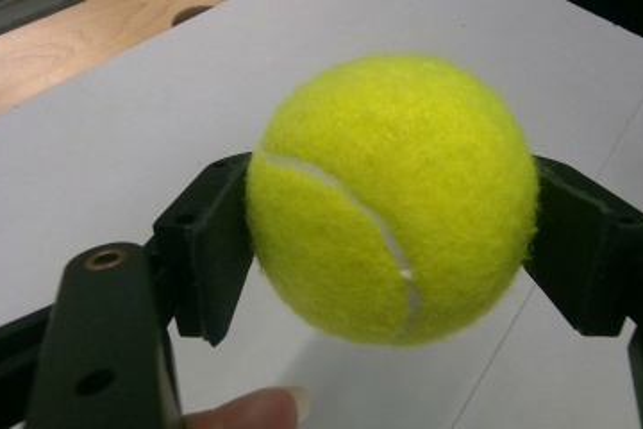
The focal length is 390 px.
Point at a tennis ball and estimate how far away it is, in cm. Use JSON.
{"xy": [392, 179], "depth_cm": 7.5}
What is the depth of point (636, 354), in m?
0.076
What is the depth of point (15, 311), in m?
0.173
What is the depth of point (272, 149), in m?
0.085
